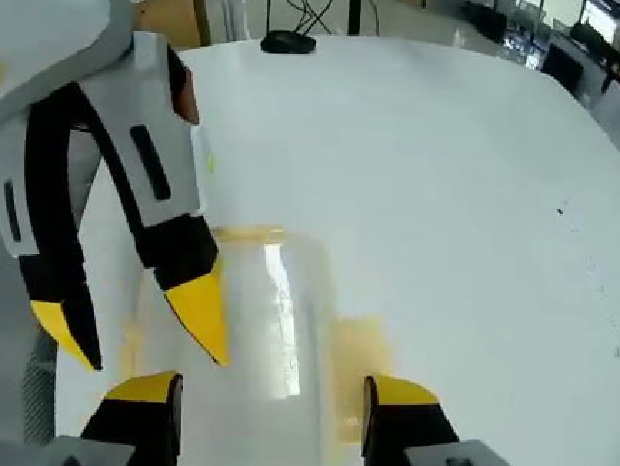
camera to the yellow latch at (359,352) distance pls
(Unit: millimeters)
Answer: approx. 210 mm
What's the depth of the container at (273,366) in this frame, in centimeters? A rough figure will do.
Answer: approx. 20 cm
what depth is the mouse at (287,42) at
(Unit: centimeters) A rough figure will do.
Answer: approx. 46 cm
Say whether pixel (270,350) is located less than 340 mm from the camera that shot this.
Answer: yep
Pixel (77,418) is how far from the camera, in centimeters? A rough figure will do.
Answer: approx. 15 cm
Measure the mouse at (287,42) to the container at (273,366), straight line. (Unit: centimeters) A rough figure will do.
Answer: approx. 51 cm
